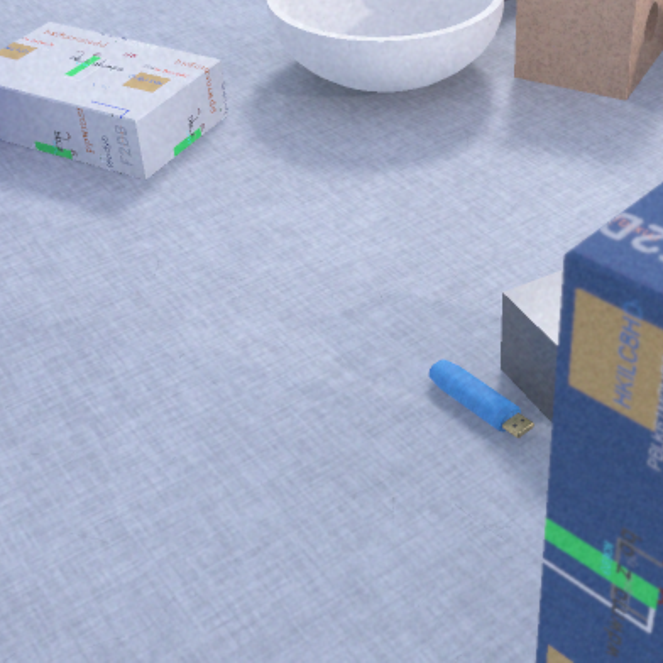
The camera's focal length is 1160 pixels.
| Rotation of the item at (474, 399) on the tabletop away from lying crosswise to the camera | 51° |
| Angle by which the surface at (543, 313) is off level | 0° |
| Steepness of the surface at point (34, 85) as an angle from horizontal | 2° |
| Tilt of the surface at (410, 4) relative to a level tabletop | 47° |
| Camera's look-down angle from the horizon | 39° |
